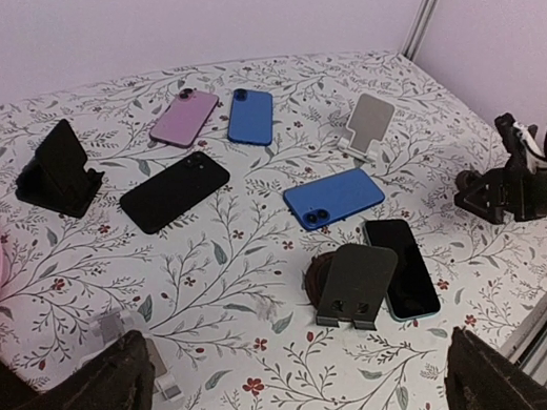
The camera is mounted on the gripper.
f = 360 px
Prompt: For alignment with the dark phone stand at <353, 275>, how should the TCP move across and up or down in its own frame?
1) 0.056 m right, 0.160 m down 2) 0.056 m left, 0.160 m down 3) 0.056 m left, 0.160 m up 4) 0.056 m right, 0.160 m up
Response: 1) 0.056 m right, 0.160 m down

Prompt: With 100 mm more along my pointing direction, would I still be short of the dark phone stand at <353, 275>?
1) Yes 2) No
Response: 1) Yes

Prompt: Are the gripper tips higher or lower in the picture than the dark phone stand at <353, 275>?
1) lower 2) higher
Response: 1) lower

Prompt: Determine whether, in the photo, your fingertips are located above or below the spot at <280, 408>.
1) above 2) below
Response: 1) above

